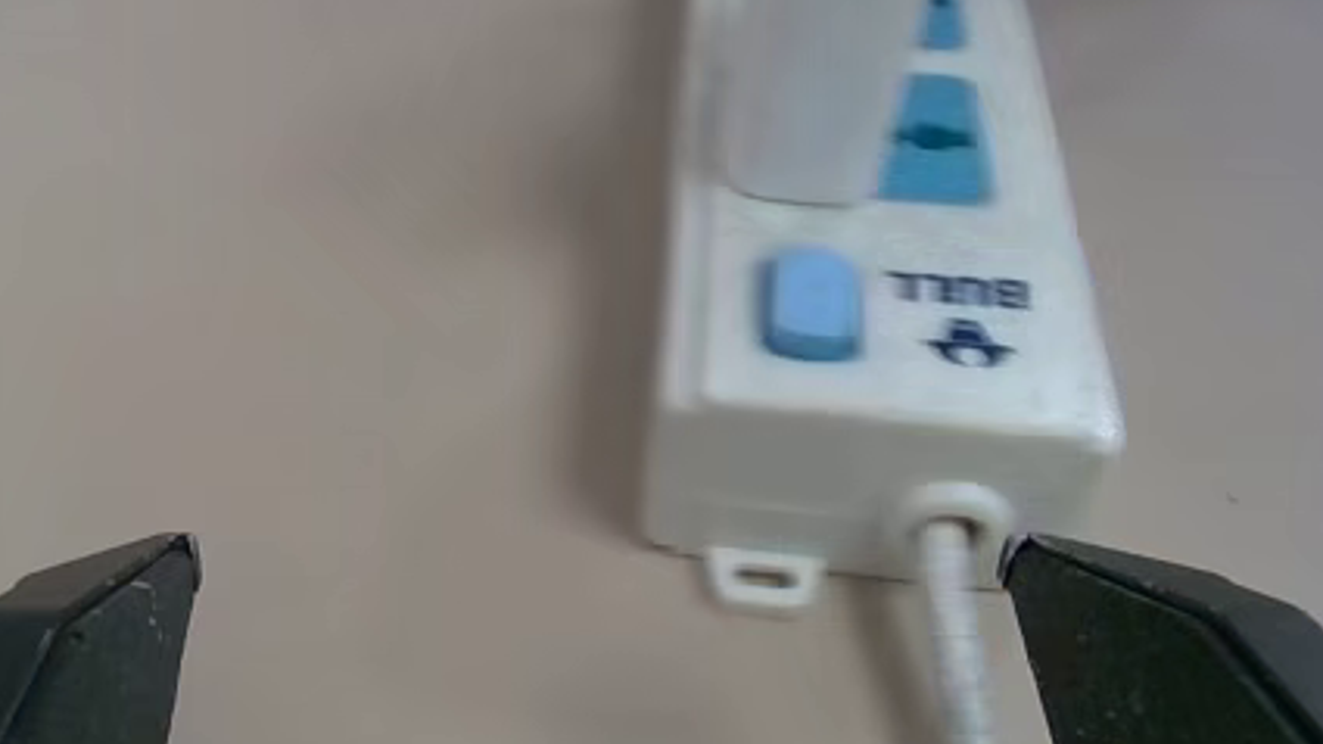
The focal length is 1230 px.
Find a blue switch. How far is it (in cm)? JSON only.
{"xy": [814, 306], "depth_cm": 16.3}
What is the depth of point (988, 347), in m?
0.163
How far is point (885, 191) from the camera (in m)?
0.182
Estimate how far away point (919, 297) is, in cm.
16.9
